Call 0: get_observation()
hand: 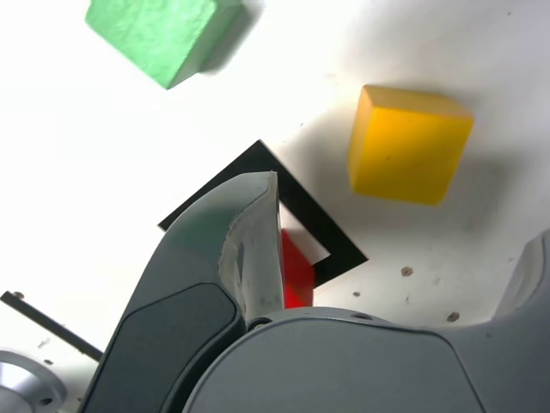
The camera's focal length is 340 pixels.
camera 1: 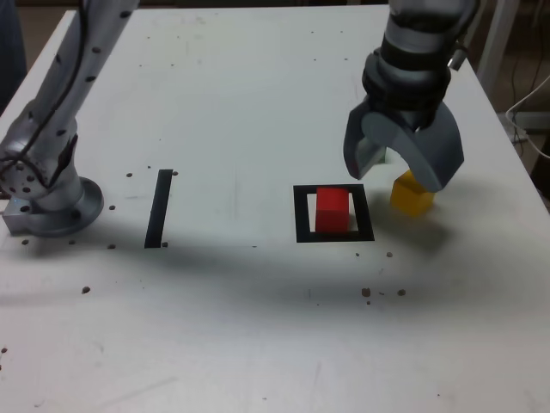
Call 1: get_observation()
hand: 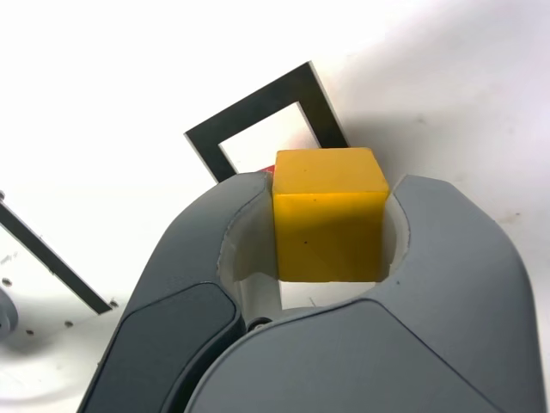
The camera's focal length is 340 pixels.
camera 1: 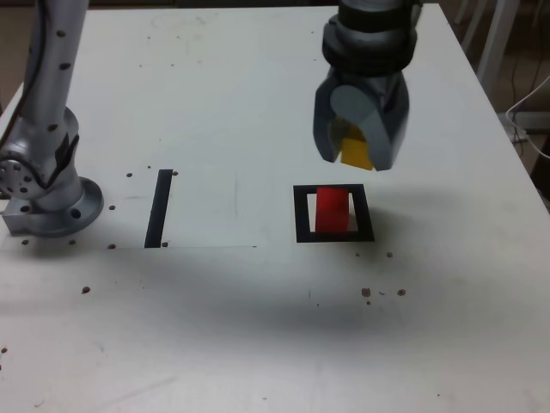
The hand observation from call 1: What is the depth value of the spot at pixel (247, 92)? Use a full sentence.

The spot at pixel (247, 92) has a depth from the camera of 21.8 cm.

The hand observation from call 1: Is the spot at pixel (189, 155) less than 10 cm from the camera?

No

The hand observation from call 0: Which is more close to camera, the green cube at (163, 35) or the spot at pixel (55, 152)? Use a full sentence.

For the green cube at (163, 35) versus the spot at pixel (55, 152), closer to the camera is the green cube at (163, 35).

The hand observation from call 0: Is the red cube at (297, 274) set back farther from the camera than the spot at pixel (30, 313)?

No

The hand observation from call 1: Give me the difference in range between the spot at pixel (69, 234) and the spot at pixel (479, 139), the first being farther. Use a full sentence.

The additional distance from the camera to the spot at pixel (69, 234), beyond the spot at pixel (479, 139), is 6.3 cm.

